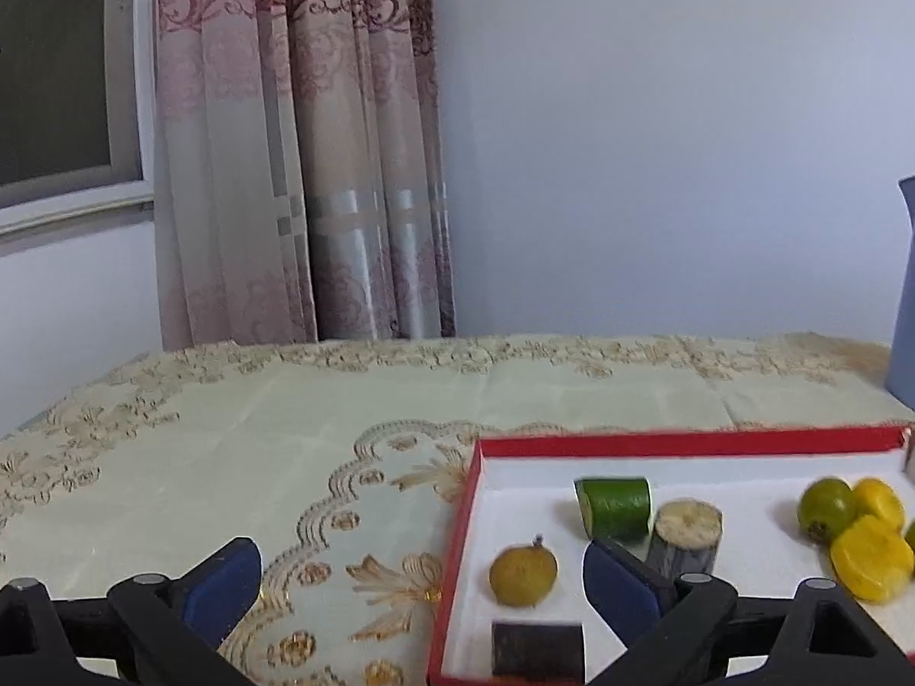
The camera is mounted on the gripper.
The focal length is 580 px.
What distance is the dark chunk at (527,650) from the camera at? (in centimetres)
19 cm
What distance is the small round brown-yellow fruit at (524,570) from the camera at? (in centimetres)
24 cm
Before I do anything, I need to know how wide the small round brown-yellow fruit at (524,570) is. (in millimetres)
31 mm
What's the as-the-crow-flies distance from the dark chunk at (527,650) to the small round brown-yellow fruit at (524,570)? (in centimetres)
6 cm
